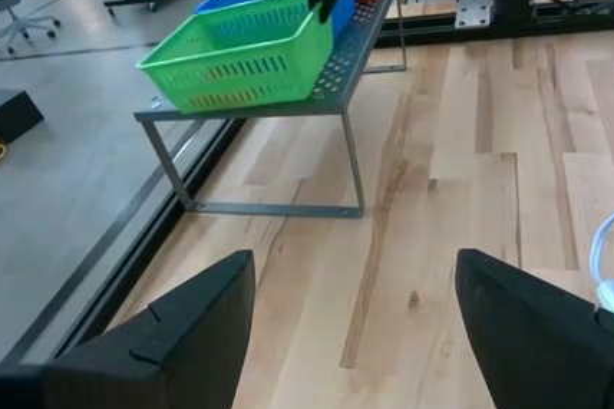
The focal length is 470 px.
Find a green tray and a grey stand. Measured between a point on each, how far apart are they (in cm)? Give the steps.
Green tray: at (244, 56), depth ≈ 37.4 cm
Grey stand: at (336, 82), depth ≈ 41.1 cm
Offset in the image plane ≈ 7.7 cm
Depth offset = 41.1 − 37.4 = 3.7 cm
Straight-line distance = √(offset in the image plane² + depth offset²) = √(7.7² + 3.7²) = 8.5 cm
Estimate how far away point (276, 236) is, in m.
0.476
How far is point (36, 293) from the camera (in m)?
1.766
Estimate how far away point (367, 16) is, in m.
0.510
